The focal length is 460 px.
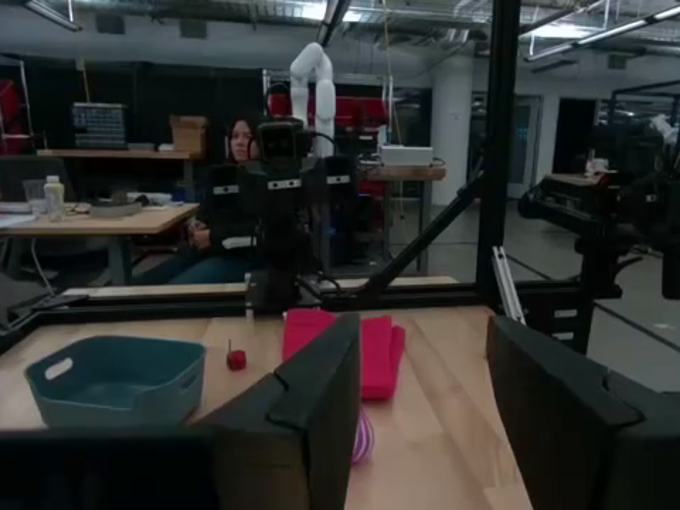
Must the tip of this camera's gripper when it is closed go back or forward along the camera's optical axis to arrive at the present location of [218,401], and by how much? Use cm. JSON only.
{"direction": "forward", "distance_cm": 41.0}

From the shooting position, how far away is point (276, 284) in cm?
76.7

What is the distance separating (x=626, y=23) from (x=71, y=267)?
201.29 inches

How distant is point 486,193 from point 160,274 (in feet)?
5.212

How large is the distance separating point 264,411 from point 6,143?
4.663 metres

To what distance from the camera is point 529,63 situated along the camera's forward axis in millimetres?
4627

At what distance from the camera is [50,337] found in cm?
68.9

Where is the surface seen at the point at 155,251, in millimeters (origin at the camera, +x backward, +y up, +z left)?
(-2954, 21, 1135)

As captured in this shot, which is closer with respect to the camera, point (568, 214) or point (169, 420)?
point (169, 420)

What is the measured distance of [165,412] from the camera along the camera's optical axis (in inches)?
18.20

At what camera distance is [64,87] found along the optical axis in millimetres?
4125

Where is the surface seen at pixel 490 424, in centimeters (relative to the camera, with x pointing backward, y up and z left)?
(-46.2, -17.6, -15.7)

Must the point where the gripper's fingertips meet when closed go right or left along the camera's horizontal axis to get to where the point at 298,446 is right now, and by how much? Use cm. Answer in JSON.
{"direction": "left", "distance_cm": 2.6}

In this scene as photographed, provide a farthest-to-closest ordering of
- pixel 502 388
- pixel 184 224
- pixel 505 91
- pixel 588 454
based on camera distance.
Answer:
pixel 184 224 > pixel 505 91 > pixel 502 388 > pixel 588 454

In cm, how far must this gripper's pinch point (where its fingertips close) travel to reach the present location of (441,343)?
57.3

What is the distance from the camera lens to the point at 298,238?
73.4cm

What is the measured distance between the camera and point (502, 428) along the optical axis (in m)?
0.453

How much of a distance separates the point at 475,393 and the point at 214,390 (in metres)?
0.302

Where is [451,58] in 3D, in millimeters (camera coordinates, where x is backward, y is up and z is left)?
(-4965, 2163, -1228)

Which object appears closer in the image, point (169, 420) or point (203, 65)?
point (169, 420)

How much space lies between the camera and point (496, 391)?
9.6 centimetres

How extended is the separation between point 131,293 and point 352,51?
15.309 ft

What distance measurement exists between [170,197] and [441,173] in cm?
144.3

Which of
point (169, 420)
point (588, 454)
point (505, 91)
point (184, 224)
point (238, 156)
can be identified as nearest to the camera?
point (588, 454)

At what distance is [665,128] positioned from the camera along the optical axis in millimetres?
4201

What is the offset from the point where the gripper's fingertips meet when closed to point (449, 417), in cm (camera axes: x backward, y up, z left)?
(-36.7, -15.2, -9.6)

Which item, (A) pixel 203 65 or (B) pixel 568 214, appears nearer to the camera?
(B) pixel 568 214
